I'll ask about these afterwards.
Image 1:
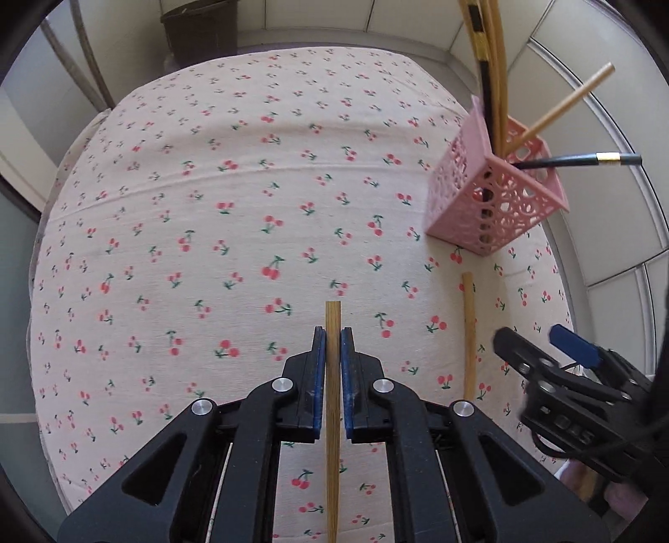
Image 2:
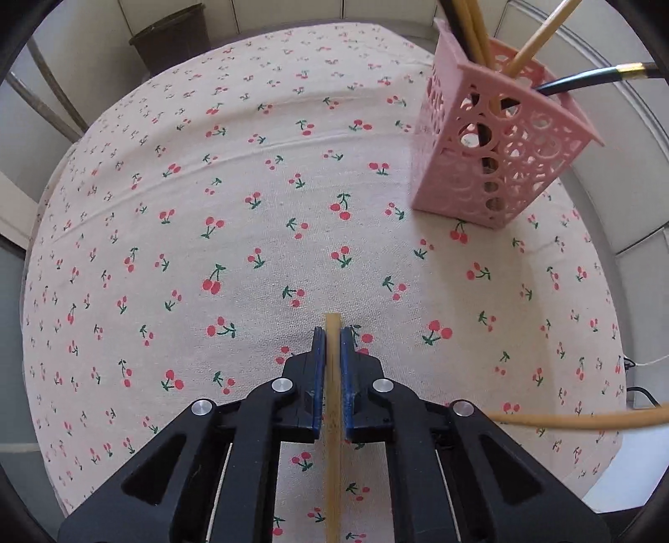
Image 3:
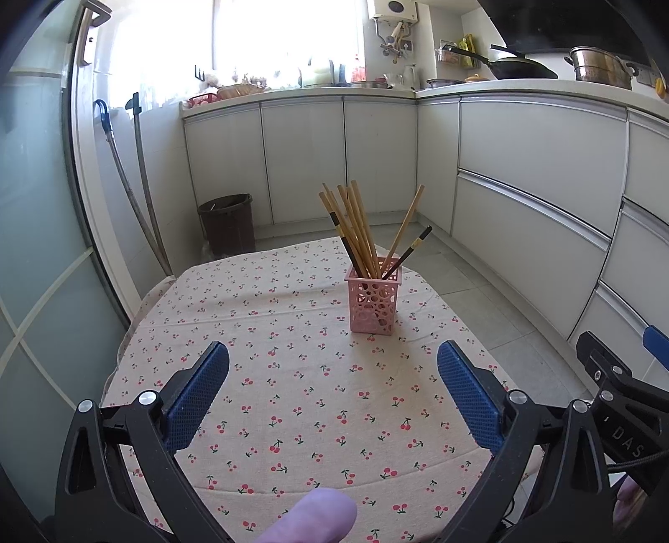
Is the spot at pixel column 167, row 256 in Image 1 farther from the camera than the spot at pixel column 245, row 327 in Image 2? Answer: Yes
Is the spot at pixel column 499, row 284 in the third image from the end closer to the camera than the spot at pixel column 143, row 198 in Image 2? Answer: No
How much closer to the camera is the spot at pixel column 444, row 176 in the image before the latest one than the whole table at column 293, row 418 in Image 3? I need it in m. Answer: 0.157 meters
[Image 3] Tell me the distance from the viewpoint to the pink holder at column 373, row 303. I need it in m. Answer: About 0.362 meters
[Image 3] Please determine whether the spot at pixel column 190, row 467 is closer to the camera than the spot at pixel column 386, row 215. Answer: Yes
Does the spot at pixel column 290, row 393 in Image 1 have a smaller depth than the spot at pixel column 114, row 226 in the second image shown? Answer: Yes
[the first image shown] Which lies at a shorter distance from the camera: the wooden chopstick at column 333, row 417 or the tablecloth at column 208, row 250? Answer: The wooden chopstick
